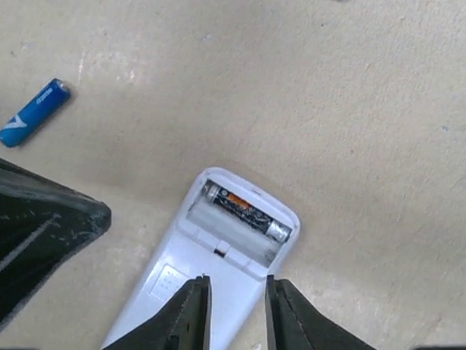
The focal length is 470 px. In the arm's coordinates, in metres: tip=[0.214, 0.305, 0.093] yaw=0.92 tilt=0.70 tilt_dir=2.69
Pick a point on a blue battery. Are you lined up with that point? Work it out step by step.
Blue battery: at (55, 94)
Where the gripper would land if lowered vertically: (263, 240)
Error right in the image ≈ -0.101 m
Error up in the image ≈ 0.066 m
Image right, in the arm's axes = (cos(yaw), sin(yaw)) = (cos(0.92), sin(0.92)) = (0.606, 0.796)
Image up, in the arm's axes = (-sin(yaw), cos(yaw)) = (-0.796, 0.606)
Move = error right * image right + error up * image up = -0.101 * (0.606, 0.796) + 0.066 * (-0.796, 0.606) = (-0.114, -0.040) m
New position = tip + move = (0.214, 0.305) + (-0.114, -0.040) = (0.100, 0.265) m
Length of the move = sqrt((-0.114)^2 + (-0.040)^2) = 0.121 m
Lined up (within 0.02 m)? 0.121 >= 0.02, so no
